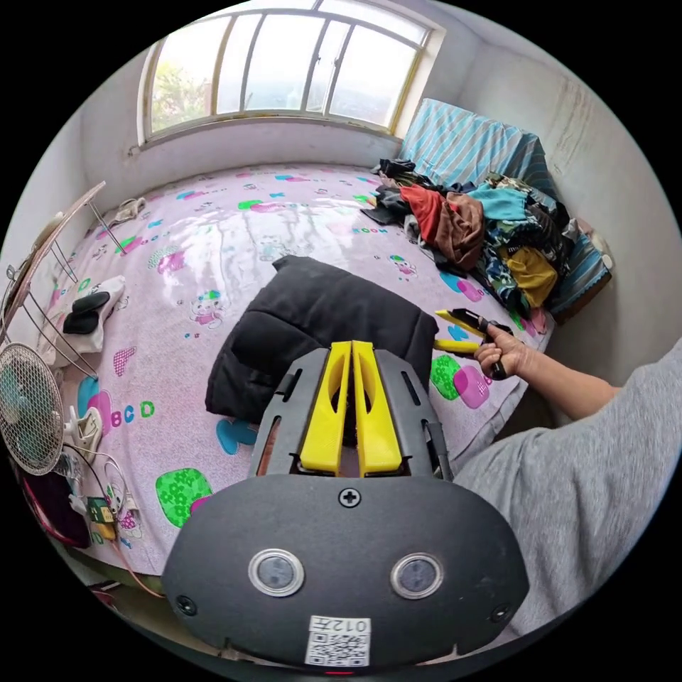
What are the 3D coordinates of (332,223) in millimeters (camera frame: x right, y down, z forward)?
(-51, -552, 794)

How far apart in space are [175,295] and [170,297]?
1.8 centimetres

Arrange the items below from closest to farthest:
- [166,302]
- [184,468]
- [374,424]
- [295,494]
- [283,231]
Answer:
[295,494] → [374,424] → [184,468] → [166,302] → [283,231]

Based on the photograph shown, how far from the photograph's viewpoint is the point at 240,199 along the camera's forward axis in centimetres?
80.6

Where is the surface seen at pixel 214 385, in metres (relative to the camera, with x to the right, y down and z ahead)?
(-0.241, 0.071, 0.323)

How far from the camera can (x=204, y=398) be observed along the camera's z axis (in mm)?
359

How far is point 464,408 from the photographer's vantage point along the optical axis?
469 mm

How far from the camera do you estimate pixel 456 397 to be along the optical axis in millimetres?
480

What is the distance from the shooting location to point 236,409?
0.309m

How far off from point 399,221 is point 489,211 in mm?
515

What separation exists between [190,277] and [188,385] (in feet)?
1.212

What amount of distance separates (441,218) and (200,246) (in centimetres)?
105.5

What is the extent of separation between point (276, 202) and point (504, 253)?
118.6 centimetres

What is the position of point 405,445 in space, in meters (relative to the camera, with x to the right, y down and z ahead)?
(0.022, 0.036, 0.067)

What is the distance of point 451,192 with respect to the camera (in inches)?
33.02

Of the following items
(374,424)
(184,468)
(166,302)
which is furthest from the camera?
(166,302)

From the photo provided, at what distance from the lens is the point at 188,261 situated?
536 millimetres

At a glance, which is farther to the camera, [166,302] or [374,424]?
[166,302]

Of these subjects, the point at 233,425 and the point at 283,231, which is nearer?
the point at 233,425

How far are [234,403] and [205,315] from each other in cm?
29.3

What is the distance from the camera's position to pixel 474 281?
2.726ft

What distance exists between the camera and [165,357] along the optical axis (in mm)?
375

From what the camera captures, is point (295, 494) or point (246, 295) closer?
point (295, 494)
